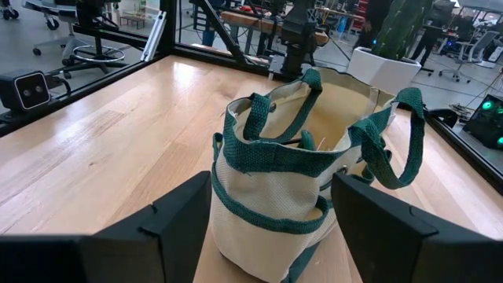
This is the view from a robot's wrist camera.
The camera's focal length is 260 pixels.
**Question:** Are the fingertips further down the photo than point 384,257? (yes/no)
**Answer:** No.

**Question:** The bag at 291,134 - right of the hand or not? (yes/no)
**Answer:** Yes.

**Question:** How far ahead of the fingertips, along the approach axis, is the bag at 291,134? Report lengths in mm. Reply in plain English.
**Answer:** For the fingertips to be even with the bag at 291,134, the arm must advance 152 mm.

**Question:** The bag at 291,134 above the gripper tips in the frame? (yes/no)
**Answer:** Yes.

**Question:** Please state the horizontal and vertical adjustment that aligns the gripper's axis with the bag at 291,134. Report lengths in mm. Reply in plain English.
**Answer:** In the gripper frame, pointing the fingers straight at the bag at 291,134 calls for a shift of 31 mm right and 30 mm down.

